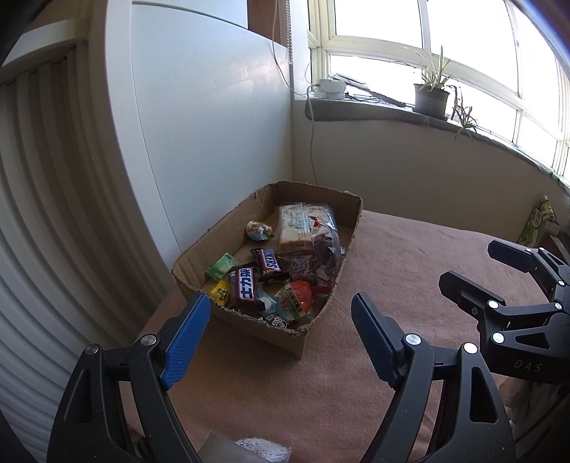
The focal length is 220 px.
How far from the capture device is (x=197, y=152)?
0.298 meters

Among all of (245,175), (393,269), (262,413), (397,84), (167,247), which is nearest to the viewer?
(262,413)

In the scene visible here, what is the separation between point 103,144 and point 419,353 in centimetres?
30.5

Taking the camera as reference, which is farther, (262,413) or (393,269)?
(393,269)

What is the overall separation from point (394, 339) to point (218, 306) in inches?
6.20

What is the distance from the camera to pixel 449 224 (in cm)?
70.7

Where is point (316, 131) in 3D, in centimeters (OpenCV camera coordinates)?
(12.5, -37.0, 70.5)

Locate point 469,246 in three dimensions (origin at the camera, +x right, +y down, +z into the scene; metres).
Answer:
(0.372, 0.019, 0.313)

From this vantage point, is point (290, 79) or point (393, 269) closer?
point (393, 269)

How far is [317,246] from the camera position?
247 mm

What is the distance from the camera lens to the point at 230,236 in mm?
320

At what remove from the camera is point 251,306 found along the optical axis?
232mm

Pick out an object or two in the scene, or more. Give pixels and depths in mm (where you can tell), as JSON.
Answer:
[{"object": "cardboard box", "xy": [352, 217]}, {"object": "bread pack", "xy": [303, 224], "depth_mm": 308}]

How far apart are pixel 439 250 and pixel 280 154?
1.742 feet

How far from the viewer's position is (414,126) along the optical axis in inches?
22.57

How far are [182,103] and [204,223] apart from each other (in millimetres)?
198

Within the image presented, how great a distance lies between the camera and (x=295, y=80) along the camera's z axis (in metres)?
0.635

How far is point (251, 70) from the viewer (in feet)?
1.244
